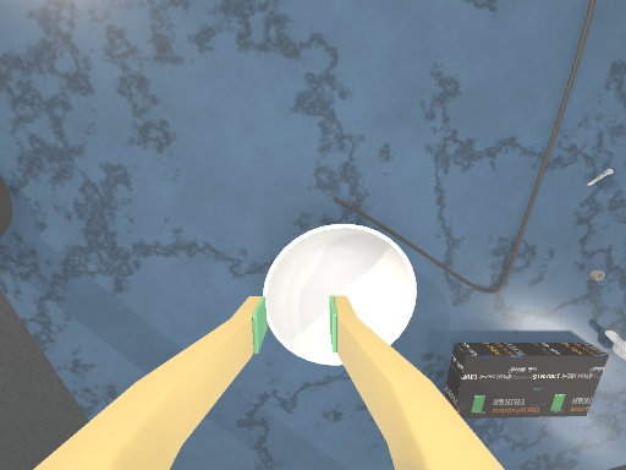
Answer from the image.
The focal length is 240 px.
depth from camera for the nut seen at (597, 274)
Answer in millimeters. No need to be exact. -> 244
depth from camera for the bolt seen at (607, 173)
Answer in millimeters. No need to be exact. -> 222
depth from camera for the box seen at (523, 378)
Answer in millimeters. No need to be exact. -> 251
